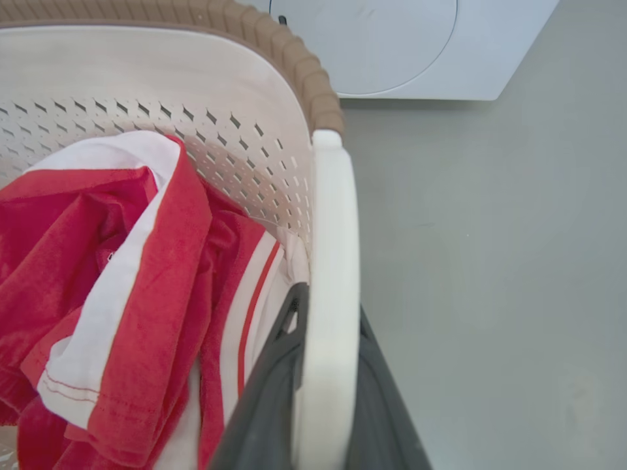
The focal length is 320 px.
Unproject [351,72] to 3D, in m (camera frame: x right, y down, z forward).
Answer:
(0.026, -0.110, 0.226)

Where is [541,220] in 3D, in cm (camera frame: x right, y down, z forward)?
(16.3, -1.0, 22.7)

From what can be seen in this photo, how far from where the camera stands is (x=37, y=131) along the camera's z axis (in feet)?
0.628

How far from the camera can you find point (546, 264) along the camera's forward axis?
8.57 inches

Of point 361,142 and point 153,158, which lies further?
point 361,142

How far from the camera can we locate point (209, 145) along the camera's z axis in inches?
7.13

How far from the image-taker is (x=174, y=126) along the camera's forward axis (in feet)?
0.578

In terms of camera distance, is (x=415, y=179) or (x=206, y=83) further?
(x=415, y=179)

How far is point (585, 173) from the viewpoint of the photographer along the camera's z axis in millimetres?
235

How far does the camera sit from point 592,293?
21.0cm

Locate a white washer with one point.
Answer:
(407, 46)

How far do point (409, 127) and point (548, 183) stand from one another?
111mm

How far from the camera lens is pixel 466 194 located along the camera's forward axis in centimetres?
24.0

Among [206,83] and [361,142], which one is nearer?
[206,83]

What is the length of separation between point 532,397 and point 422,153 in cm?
18.9

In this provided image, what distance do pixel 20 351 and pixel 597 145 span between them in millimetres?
400

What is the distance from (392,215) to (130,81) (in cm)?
17.8

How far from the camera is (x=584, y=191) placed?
230 millimetres
